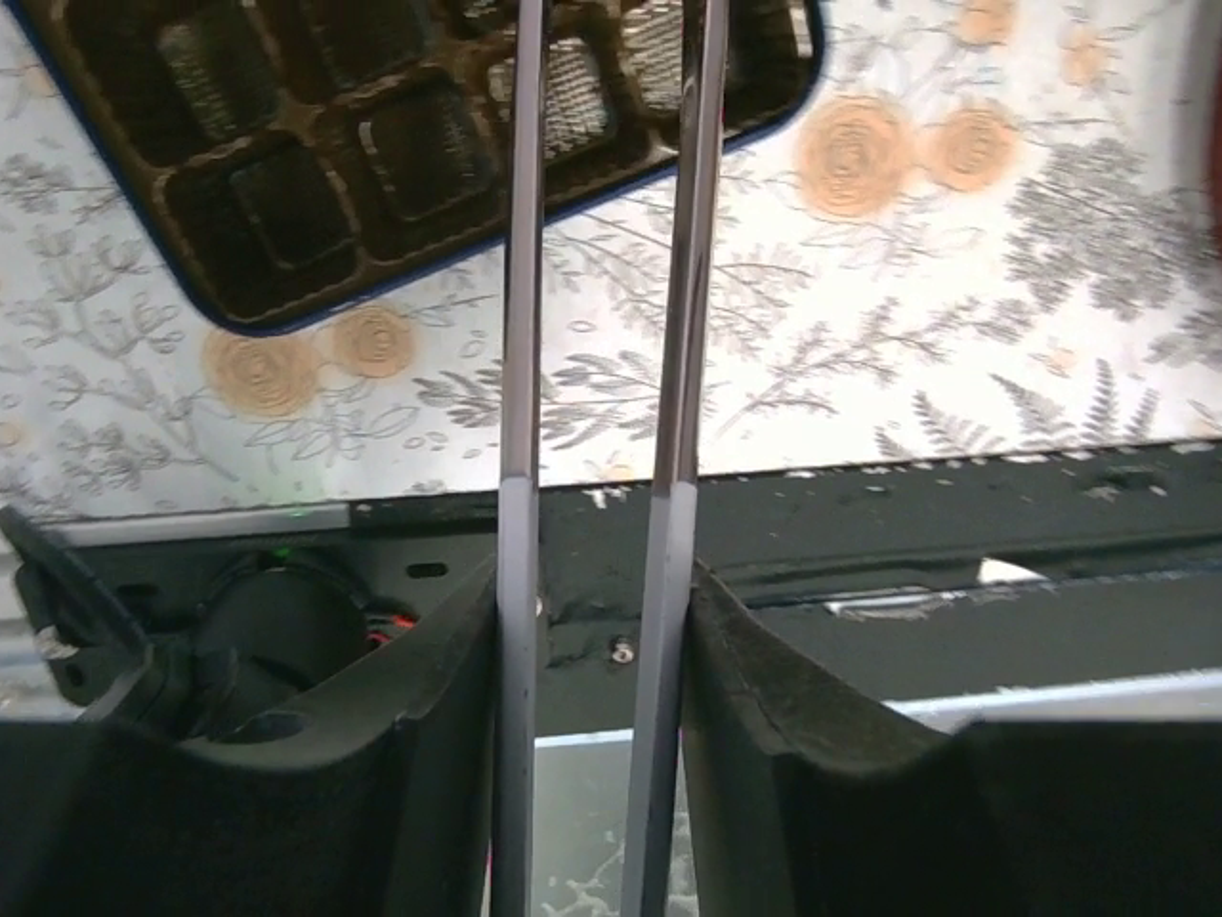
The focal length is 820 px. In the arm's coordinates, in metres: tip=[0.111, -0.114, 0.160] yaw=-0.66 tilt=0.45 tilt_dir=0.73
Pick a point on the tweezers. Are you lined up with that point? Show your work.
Tweezers: pixel (667, 568)
Where the gripper would land: (565, 337)
Gap right in the picture ≈ 0.009 m
Gap up in the picture ≈ 0.017 m (measured in the arm's xy plane; from this camera angle, the point appears below the landing spot)
Picture right, in the arm's axes = (cos(yaw), sin(yaw)) = (cos(-0.66), sin(-0.66)) = (0.790, -0.613)
Picture up, in the arm's axes = (-sin(yaw), cos(yaw)) = (0.613, 0.790)
Move = gap right × picture right + gap up × picture up = 0.009 × (0.790, -0.613) + 0.017 × (0.613, 0.790) = (0.018, 0.008) m
New position = tip + move = (0.111, -0.114) + (0.018, 0.008) = (0.129, -0.106) m
Length of the move = √(0.018² + 0.008²) = 0.01970 m
Lined up (within 0.02 m)? 0.01970 < 0.02, so yes
